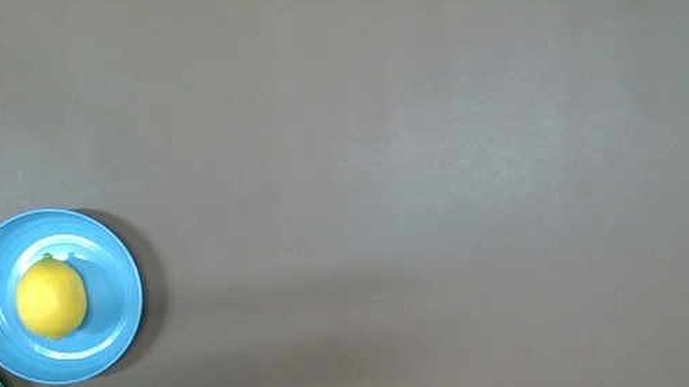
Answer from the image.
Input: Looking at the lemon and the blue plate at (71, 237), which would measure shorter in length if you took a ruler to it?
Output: The lemon
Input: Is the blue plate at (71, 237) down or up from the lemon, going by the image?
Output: Up
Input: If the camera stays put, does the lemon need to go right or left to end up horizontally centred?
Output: Right
